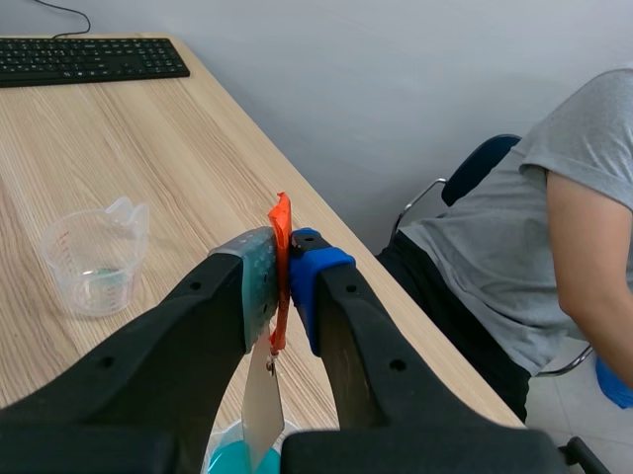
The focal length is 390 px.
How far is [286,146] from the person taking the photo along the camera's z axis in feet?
3.306

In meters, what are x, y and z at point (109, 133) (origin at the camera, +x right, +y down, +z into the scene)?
(-0.329, -0.156, 0.593)

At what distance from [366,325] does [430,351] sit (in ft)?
1.602

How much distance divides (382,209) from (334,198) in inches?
5.67

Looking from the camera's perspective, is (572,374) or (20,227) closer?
(20,227)

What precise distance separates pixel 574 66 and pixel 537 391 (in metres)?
1.154

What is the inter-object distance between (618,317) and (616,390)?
126.3cm

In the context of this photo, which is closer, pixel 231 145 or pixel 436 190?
pixel 231 145

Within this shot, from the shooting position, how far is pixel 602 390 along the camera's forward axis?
1512 mm

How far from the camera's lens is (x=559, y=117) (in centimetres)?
64.7

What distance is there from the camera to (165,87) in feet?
2.320

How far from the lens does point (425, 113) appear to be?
911 millimetres

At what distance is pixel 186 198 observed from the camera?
0.559 meters

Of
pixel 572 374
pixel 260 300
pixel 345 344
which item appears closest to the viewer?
pixel 345 344

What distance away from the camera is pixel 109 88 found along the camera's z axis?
65.7 cm

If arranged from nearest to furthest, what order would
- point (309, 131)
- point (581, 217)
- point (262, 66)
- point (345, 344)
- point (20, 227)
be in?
1. point (345, 344)
2. point (20, 227)
3. point (581, 217)
4. point (262, 66)
5. point (309, 131)

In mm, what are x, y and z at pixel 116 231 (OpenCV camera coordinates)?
(-254, -4, 473)

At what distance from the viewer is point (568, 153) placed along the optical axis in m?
0.630

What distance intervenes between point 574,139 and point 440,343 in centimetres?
40.5

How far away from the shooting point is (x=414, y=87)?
2.852ft

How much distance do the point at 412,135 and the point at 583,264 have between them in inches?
20.12

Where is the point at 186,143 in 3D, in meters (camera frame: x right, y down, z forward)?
(-0.223, -0.149, 0.632)
